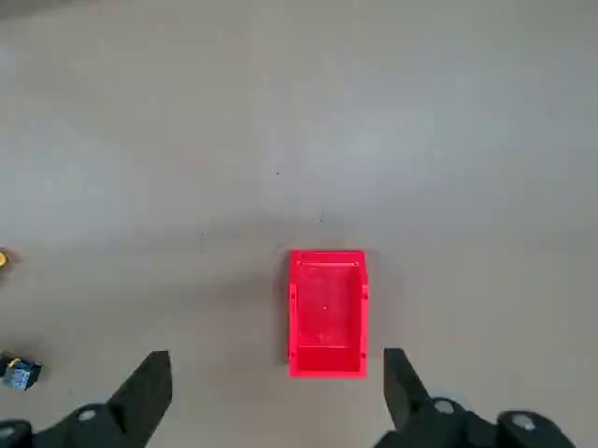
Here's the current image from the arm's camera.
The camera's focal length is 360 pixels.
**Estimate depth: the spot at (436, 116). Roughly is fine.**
548 millimeters

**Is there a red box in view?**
Yep

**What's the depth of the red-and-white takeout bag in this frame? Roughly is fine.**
Red-and-white takeout bag not found

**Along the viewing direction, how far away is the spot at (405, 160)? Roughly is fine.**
557 millimeters

